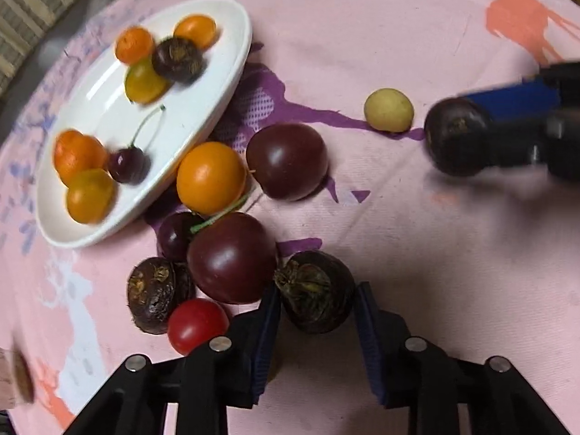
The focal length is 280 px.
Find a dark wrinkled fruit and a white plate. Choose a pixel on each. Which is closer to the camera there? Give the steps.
Dark wrinkled fruit: pixel (315, 284), depth: about 10.6 cm
White plate: pixel (98, 109), depth: about 21.8 cm
Depths: 10.6 < 21.8
Answer: dark wrinkled fruit
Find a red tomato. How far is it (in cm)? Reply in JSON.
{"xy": [195, 321], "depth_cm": 11.4}
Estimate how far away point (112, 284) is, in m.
0.158
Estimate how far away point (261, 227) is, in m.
0.120
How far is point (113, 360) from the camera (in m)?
0.141
